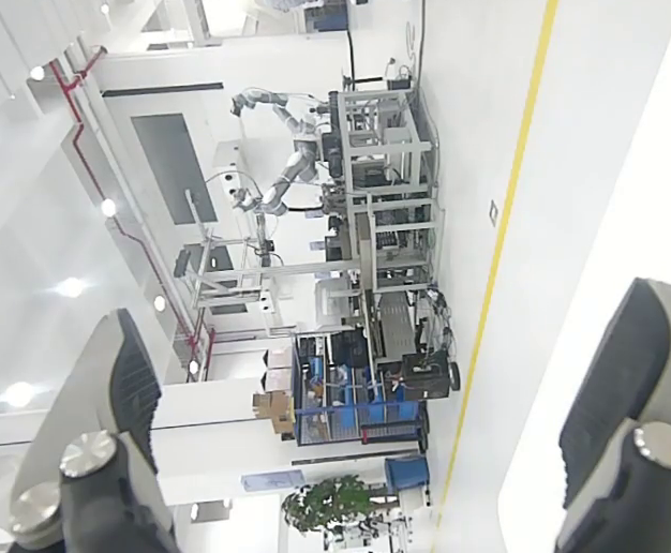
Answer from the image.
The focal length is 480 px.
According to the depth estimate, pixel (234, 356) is 6.92 metres from the camera.
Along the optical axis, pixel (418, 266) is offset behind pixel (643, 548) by 4.66 metres.
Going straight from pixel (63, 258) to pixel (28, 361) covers 1.11 metres.
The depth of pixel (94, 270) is 5.57 metres.
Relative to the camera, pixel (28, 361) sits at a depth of 4.82 metres.
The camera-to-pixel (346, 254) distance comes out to 4.91 metres.
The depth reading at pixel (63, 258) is 5.26 metres.
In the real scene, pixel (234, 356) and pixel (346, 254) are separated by 2.88 metres, point to point.
